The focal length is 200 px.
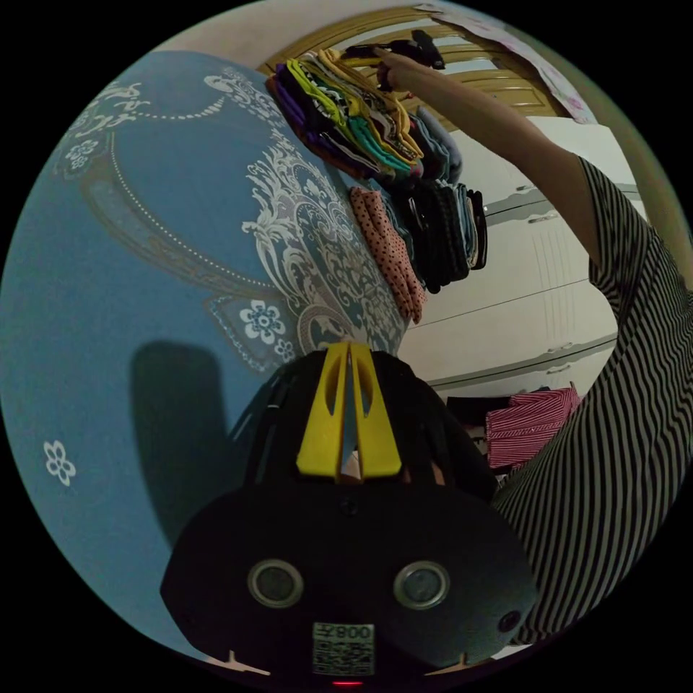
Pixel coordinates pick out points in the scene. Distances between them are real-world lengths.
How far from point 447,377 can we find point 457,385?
0.127m

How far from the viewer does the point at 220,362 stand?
0.134m

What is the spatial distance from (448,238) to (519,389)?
160.6cm

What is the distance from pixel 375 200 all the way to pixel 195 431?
1.884 ft

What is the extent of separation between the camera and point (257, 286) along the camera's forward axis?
0.580 ft

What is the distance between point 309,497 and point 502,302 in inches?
66.27

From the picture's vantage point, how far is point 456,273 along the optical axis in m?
0.785

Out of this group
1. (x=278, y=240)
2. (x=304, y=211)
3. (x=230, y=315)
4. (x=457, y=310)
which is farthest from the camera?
(x=457, y=310)

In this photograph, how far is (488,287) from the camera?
1215 millimetres

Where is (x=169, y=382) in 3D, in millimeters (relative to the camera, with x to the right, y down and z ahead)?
(-117, 19, 101)

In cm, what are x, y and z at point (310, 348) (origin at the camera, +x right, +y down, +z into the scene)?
(-4.2, -0.6, 21.3)

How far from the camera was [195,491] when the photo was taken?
9.0 cm

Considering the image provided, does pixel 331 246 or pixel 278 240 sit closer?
pixel 278 240

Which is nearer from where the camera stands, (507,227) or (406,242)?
(406,242)

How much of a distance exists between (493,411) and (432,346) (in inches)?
29.68

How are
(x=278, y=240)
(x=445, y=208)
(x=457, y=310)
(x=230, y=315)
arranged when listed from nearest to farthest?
(x=230, y=315)
(x=278, y=240)
(x=445, y=208)
(x=457, y=310)

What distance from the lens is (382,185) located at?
0.739 metres

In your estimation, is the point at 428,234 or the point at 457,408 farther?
the point at 457,408

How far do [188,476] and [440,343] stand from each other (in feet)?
5.825

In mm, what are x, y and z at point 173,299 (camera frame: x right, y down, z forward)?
(-125, -38, 110)

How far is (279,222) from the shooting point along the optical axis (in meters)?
0.217

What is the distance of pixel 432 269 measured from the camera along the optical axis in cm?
79.5

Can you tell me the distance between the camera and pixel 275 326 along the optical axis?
184mm
